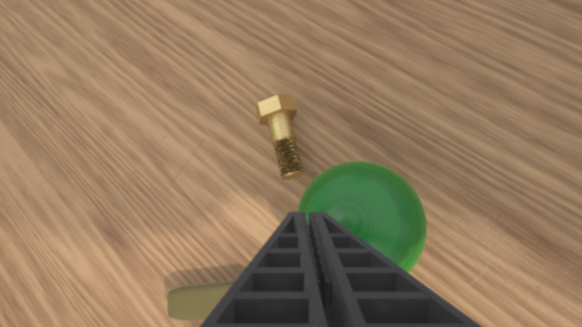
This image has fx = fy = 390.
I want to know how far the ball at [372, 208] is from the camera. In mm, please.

115 mm.

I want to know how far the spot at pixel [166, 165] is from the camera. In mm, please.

191 mm.

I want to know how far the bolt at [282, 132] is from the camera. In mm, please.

160 mm.

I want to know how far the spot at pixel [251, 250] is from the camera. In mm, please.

169 mm.

